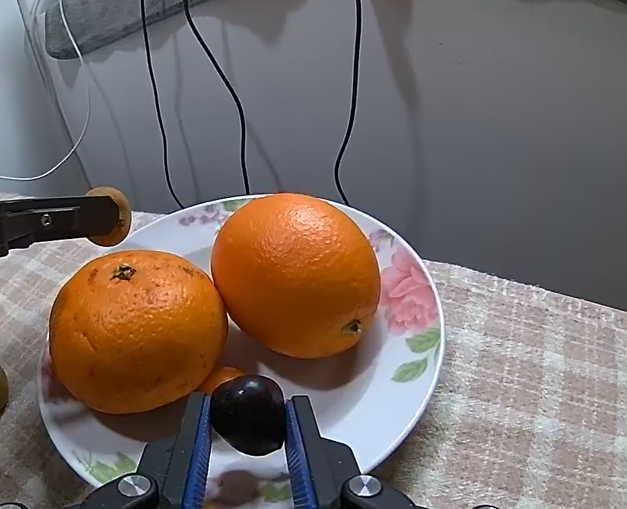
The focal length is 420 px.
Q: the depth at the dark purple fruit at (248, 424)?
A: ~0.106 meters
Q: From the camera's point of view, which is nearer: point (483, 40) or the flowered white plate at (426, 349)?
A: The flowered white plate at (426, 349)
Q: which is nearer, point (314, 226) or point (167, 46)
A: Point (314, 226)
